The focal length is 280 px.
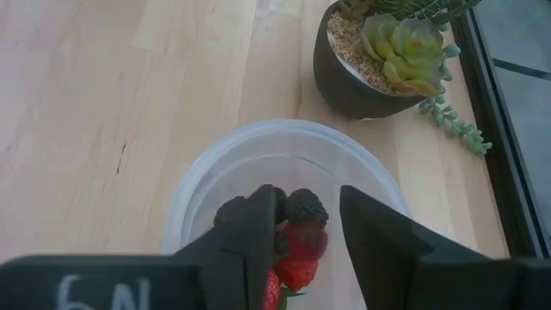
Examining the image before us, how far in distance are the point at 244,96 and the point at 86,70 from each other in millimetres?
115

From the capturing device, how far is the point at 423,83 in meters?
0.18

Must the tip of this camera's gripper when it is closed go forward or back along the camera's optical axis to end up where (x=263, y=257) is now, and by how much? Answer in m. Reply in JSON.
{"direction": "back", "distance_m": 0.027}

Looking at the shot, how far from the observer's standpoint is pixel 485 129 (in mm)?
271

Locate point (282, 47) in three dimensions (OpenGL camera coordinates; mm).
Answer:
(8, 98, -256)

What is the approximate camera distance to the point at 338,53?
19.0cm

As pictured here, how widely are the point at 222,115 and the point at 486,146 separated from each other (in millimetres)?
242

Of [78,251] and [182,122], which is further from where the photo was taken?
[182,122]

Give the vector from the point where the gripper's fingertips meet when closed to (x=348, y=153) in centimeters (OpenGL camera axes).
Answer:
(2.7, 2.0, -3.5)

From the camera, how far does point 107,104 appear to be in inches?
7.77

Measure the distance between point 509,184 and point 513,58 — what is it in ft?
6.34

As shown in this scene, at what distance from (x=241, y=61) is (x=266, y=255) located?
0.615 ft

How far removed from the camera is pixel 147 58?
0.22 m

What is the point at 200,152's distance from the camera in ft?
0.66

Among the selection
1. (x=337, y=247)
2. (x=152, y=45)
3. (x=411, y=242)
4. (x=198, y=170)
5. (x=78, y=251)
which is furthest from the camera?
(x=152, y=45)

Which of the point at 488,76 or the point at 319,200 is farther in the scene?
the point at 488,76

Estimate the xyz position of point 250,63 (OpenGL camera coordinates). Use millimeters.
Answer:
(-20, 79, -241)

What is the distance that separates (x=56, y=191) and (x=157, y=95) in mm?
90

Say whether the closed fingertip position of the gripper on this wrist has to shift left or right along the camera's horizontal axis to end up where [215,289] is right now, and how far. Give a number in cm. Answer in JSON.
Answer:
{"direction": "left", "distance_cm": 1.9}

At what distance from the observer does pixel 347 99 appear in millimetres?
206

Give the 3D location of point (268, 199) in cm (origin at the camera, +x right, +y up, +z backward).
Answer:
(-0.2, -1.3, -8.8)

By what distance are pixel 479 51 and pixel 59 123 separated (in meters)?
0.39

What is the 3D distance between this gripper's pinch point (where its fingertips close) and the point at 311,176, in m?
0.06

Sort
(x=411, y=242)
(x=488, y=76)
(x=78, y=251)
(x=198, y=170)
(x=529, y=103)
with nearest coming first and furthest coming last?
1. (x=411, y=242)
2. (x=198, y=170)
3. (x=78, y=251)
4. (x=488, y=76)
5. (x=529, y=103)

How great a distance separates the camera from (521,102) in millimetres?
1506

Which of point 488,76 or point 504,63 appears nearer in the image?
point 488,76

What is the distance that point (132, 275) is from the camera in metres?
0.04
